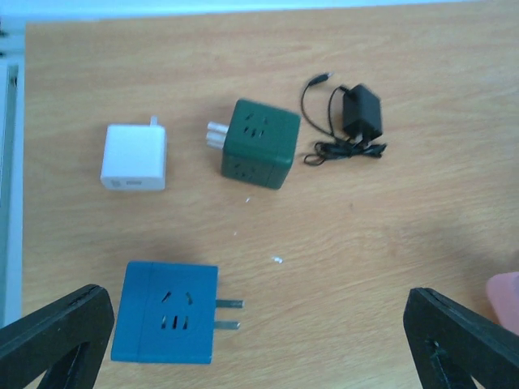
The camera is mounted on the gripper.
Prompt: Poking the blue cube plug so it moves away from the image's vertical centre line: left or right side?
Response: Right.

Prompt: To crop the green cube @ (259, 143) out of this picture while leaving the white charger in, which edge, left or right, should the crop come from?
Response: Right.

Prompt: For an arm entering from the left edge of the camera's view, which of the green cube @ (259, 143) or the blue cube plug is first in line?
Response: The blue cube plug.

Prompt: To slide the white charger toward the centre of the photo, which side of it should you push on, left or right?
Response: Left.

